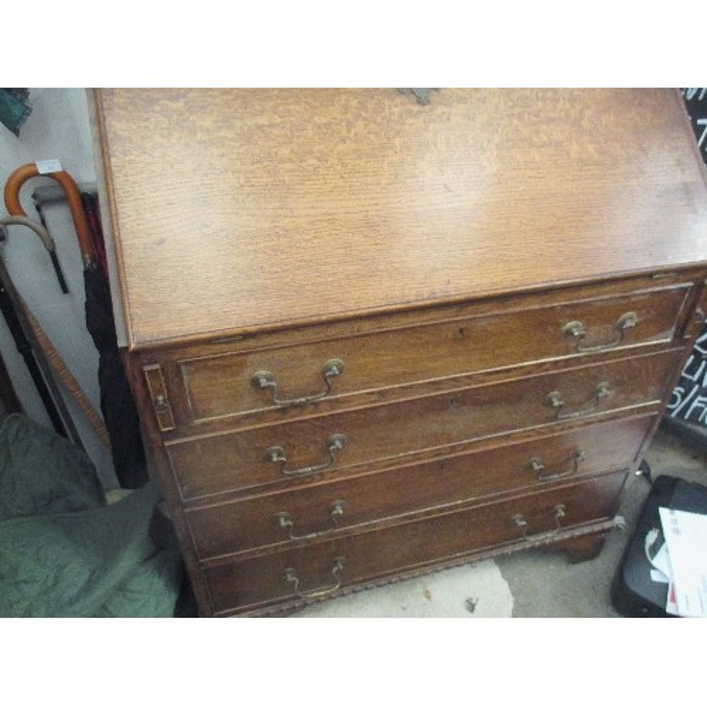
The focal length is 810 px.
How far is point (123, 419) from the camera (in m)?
1.718
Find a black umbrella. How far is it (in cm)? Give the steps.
Position in the image: (98, 330)
Endpoints: (33, 163), (143, 482)
Span in the image = √((143 − 33)² + (482 − 163)²) = 337 px
Actual span ≈ 69.3 cm
Depth = focal length × actual span / span in the image = 810 × 69.3 / 337 = 166.6 cm
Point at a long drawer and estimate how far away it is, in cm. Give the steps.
Position in the image: (419, 349)
Endpoints: (173, 396), (682, 307)
Span in the image = √((682 − 173)² + (396 − 307)²) = 517 px
Actual span ≈ 81.0 cm
Depth = focal length × actual span / span in the image = 810 × 81.0 / 517 = 126.9 cm
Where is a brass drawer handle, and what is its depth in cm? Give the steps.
Position in the image: (289, 402)
Endpoints: (255, 386), (340, 375)
Span in the image = √((340 − 255)² + (386 − 375)²) = 86 px
Actual span ≈ 12.9 cm
Depth = focal length × actual span / span in the image = 810 × 12.9 / 86 = 121.5 cm
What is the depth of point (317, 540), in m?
1.500
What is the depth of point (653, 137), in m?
1.347
